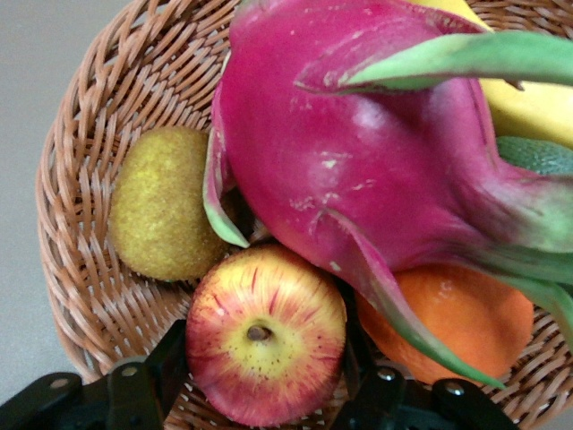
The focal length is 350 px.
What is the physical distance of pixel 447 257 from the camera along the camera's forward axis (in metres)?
0.118

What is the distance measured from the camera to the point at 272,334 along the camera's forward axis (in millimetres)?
134

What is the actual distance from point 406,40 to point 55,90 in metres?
0.198

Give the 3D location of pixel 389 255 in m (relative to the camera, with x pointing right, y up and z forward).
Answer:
(0.033, -0.012, 0.113)

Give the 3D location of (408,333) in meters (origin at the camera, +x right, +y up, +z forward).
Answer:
(0.036, -0.034, 0.103)

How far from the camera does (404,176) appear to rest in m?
0.102

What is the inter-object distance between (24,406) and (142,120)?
0.384 ft

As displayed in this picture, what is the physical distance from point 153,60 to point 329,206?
11.1 centimetres

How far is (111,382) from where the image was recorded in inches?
4.19

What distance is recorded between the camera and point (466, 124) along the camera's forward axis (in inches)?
4.06

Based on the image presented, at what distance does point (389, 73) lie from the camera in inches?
3.56

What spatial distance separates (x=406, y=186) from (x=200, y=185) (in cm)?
8.2

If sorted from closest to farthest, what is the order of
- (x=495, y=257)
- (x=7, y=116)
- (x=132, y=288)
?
(x=495, y=257) < (x=132, y=288) < (x=7, y=116)

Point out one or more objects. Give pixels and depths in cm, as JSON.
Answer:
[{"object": "basket", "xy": [89, 233], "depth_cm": 14.3}, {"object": "dragon fruit", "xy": [358, 170], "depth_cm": 10.2}, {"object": "orange fruit", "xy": [457, 316], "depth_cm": 13.2}, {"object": "apple", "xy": [266, 332], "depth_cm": 13.5}]

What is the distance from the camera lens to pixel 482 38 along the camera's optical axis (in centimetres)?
8.1

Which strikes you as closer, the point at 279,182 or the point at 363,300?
the point at 279,182

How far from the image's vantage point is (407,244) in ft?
0.368

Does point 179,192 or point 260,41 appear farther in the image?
point 179,192
